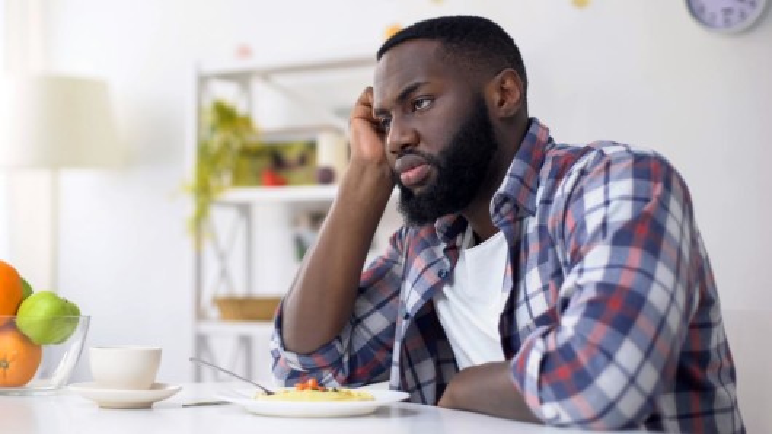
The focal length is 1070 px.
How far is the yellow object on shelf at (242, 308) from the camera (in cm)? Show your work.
Edges: (213, 302), (280, 302)
True size ≈ 21.1 cm
Size in pixels = 280 - 213 = 67 px
Depth = focal length · true size / size in pixels = 1070 · 21.1 / 67 = 337.0 cm
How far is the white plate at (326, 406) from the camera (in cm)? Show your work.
Edges: (221, 399), (409, 394)
True size ≈ 21.6 cm
Size in pixels = √((409 - 221)² + (399 - 394)²) = 188 px
Depth = focal length · true size / size in pixels = 1070 · 21.6 / 188 = 122.9 cm
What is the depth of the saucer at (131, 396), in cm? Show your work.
Edges: (68, 388), (181, 389)
True size ≈ 14.4 cm
Size in pixels = √((181 - 68)² + (389 - 388)²) = 113 px
Depth = focal length · true size / size in pixels = 1070 · 14.4 / 113 = 136.4 cm
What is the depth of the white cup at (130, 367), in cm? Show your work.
Edges: (89, 364), (160, 364)
True size ≈ 9.3 cm
Size in pixels = 160 - 89 = 71 px
Depth = focal length · true size / size in pixels = 1070 · 9.3 / 71 = 140.2 cm
